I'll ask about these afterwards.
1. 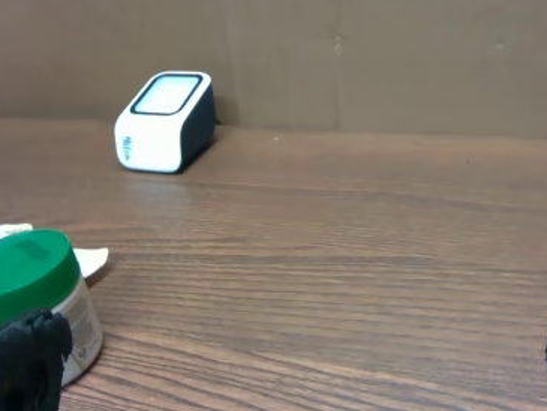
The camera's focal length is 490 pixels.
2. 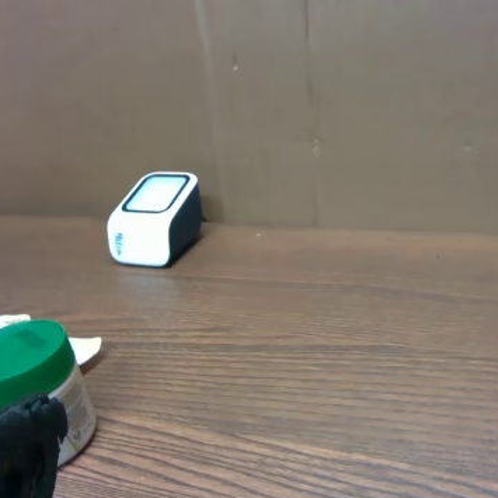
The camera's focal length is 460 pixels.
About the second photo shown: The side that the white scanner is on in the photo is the left.
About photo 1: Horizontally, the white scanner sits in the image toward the left.
